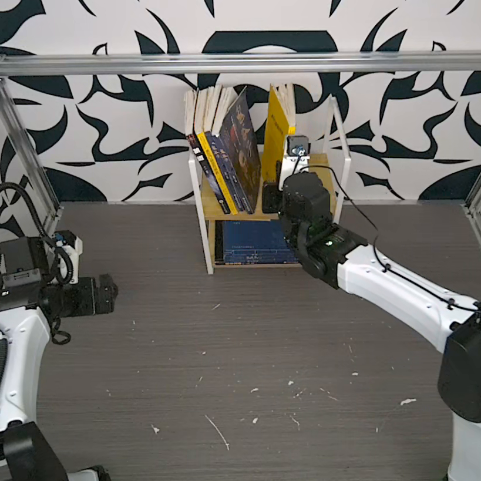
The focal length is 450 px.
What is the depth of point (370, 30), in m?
0.928
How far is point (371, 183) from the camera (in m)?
1.252
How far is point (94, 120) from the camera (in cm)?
108.9
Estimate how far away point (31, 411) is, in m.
0.471
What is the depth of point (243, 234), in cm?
106.0
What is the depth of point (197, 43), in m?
0.945
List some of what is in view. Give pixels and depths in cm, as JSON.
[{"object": "black book leaning on shelf", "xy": [204, 161], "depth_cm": 82.5}]
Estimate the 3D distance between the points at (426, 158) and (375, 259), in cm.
70.8
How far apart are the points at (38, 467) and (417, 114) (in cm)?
105.6
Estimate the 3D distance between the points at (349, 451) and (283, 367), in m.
0.204
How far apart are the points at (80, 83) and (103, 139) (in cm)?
15.4
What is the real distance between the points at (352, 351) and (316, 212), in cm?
44.3
